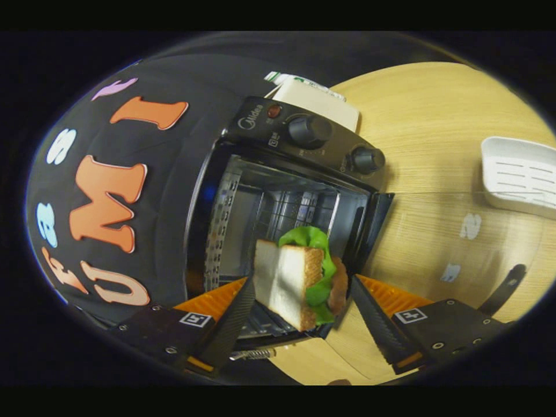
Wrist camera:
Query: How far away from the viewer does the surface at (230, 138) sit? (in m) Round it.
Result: roughly 0.15 m
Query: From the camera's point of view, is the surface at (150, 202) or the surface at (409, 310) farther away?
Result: the surface at (150, 202)
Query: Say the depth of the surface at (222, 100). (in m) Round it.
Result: roughly 0.59 m
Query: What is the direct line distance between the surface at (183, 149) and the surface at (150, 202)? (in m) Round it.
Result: roughly 0.24 m
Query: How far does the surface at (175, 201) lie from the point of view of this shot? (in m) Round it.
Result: roughly 0.60 m
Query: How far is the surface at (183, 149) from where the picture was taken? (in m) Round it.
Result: roughly 0.58 m
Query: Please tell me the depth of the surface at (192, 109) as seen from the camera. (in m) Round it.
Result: roughly 0.55 m
